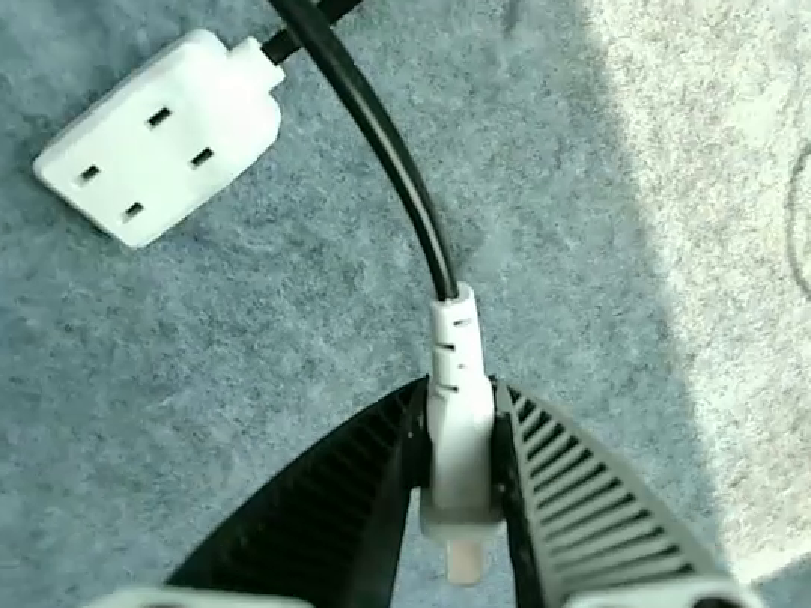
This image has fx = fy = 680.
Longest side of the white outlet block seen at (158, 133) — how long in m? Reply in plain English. Roughly 0.056 m.
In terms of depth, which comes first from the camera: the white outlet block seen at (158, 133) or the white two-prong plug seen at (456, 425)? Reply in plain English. Should be the white two-prong plug.
